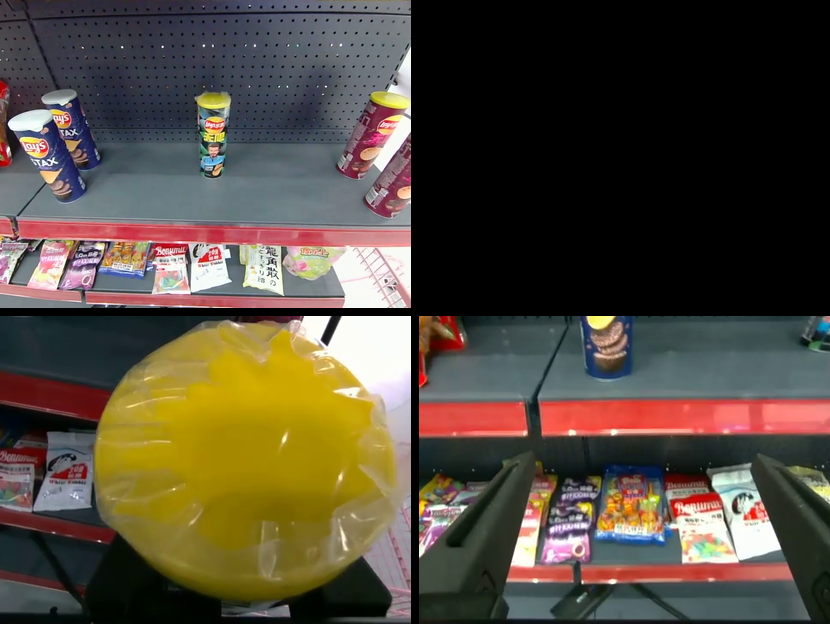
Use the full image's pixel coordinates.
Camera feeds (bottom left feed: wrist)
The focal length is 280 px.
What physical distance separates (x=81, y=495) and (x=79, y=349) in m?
0.404

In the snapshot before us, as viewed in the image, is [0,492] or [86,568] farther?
[86,568]

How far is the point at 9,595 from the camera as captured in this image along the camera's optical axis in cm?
97.7

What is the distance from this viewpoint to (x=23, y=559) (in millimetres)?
985

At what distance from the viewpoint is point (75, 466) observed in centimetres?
70.5

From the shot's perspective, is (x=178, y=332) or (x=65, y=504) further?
(x=65, y=504)

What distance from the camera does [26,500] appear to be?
0.671 meters

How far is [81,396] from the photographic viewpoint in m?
0.340

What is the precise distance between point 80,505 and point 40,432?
11.70 inches

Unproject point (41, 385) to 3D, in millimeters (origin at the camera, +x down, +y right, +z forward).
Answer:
(-104, -202, 337)

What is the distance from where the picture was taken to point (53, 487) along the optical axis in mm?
682

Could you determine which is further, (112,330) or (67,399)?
(112,330)

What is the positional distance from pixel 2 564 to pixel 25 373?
3.046 ft

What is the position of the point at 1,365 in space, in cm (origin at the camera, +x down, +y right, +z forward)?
(-13.0, -25.4, 33.7)

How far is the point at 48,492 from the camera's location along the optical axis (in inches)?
26.73

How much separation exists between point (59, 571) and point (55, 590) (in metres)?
0.100

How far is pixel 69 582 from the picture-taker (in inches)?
37.39
